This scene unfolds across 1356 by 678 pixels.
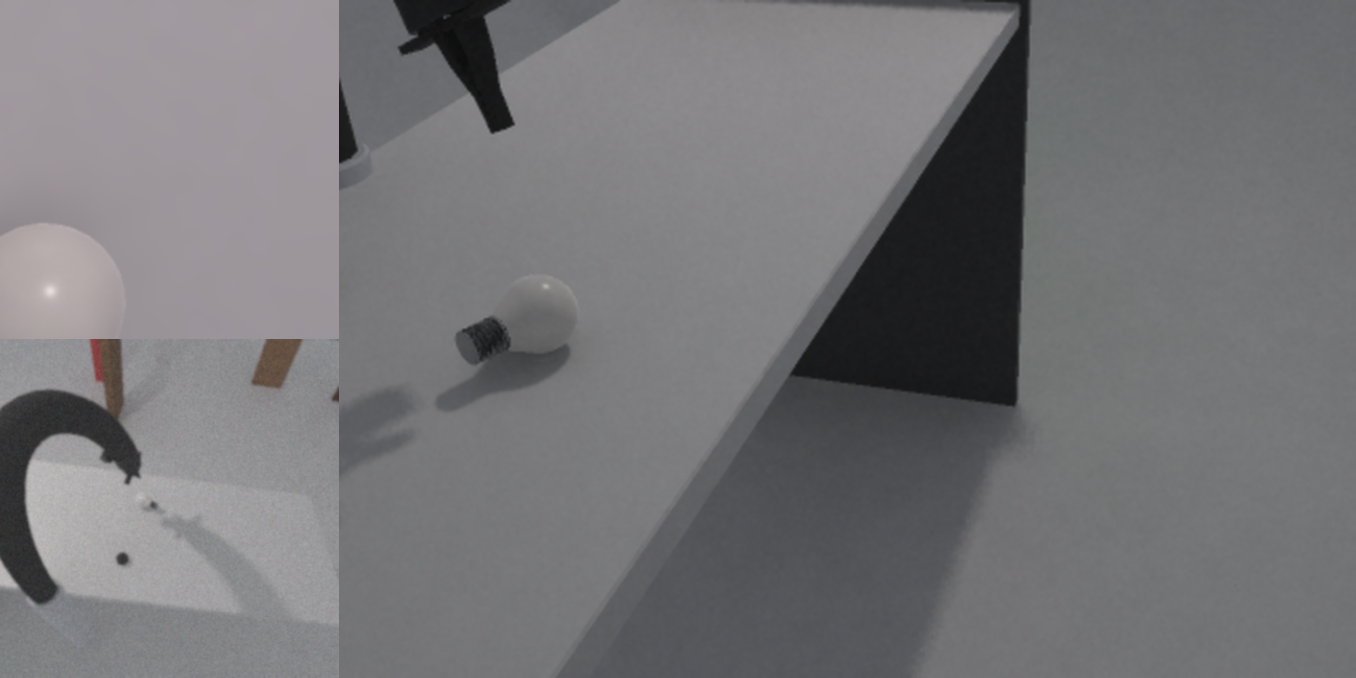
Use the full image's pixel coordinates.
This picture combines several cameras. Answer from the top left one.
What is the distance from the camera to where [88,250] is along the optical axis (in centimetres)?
20.8

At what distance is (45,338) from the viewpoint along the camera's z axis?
0.191 metres

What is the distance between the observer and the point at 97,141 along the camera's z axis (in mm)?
243

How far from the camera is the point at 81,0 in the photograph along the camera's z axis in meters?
0.232

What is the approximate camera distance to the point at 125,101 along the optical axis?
0.245 m

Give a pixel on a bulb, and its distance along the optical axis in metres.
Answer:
(40, 331), 0.191 metres
